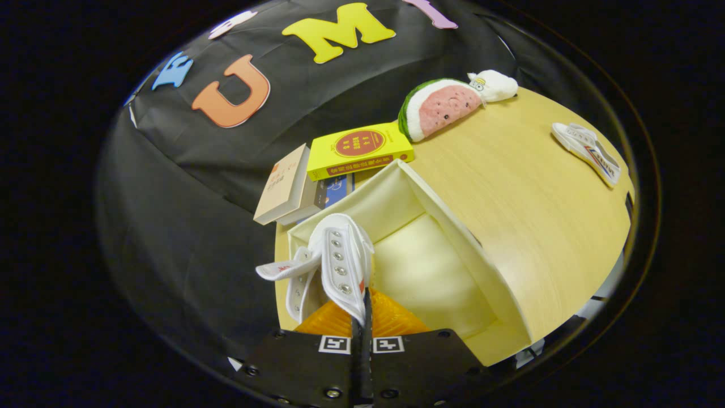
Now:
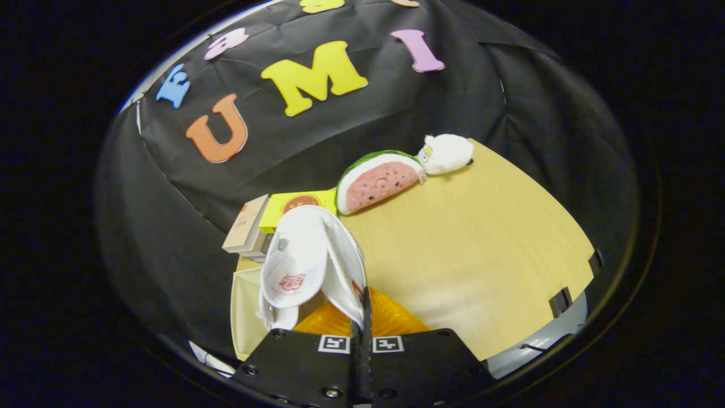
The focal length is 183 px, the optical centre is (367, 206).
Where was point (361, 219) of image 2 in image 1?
[436, 143]
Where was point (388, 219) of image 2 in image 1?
[469, 141]
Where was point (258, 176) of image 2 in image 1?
[287, 131]
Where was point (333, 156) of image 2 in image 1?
[374, 99]
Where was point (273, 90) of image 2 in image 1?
[297, 43]
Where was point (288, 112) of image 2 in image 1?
[317, 60]
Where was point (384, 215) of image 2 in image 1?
[462, 138]
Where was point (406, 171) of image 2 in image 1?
[471, 94]
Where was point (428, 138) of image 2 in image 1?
[471, 75]
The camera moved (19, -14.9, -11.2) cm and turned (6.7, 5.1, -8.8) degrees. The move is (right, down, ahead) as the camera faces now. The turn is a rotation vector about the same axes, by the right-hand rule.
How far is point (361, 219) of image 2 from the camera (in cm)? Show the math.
Same point in image 1: (436, 143)
Lens distortion: too large to triangulate
Depth ≈ 58.4 cm
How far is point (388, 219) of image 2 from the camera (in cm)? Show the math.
Same point in image 1: (469, 141)
Lens distortion: too large to triangulate
Depth ≈ 54.4 cm
